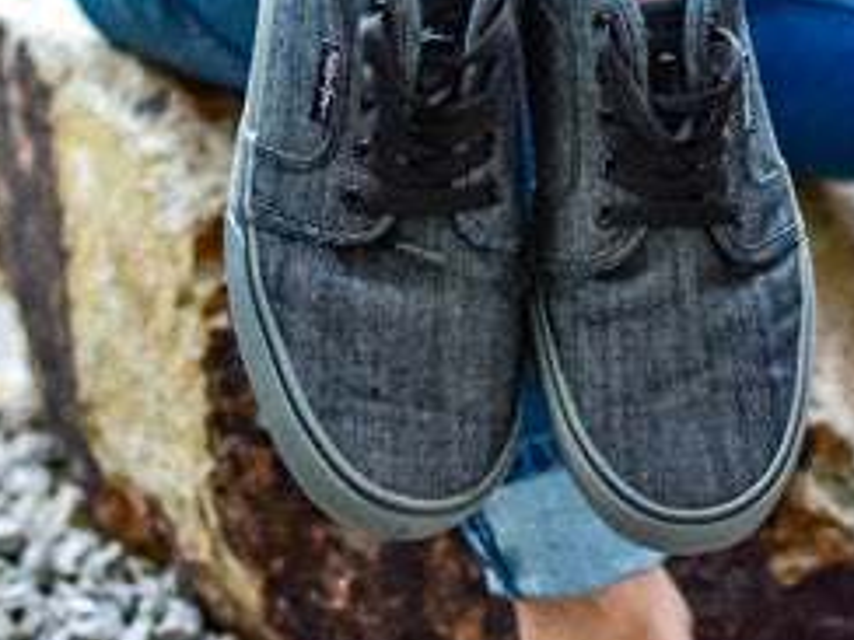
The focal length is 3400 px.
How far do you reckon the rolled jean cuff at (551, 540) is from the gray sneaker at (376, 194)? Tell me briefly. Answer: It's about 0.18 m.
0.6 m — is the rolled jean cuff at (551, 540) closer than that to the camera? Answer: No
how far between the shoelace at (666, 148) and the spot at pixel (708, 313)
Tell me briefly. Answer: Looks like 0.06 m.
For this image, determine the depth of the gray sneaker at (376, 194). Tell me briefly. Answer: The depth is 1.23 m.
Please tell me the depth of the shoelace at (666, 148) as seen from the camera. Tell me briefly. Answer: The shoelace at (666, 148) sits about 1.24 m away.
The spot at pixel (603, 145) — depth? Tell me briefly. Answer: Approximately 1.25 m.
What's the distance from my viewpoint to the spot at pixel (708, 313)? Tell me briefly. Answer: The depth is 1.24 m.
